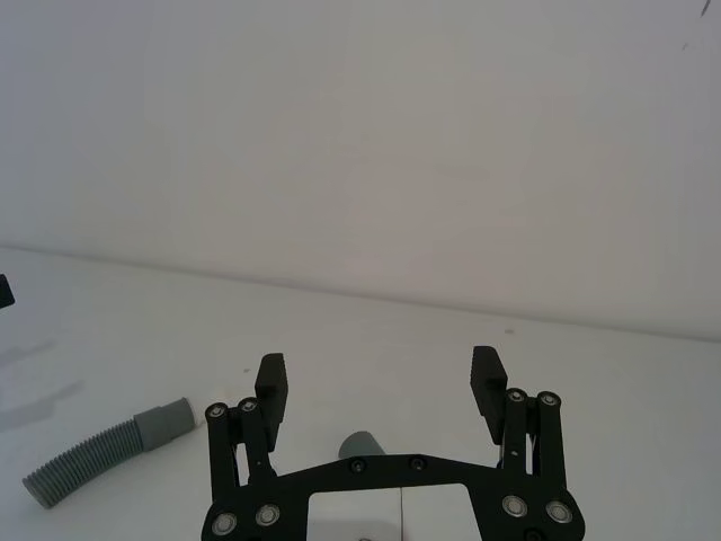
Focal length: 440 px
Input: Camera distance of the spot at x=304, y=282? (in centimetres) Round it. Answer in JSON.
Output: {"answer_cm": 57}
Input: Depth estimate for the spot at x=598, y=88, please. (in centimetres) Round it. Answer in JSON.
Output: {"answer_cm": 40}
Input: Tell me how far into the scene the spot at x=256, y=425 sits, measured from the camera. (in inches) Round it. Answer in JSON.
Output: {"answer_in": 5}
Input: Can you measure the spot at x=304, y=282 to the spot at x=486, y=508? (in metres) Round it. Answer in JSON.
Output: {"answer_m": 0.48}
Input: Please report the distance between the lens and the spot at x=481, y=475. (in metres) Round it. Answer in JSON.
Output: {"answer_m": 0.11}
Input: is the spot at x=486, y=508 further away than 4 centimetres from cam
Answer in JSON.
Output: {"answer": true}
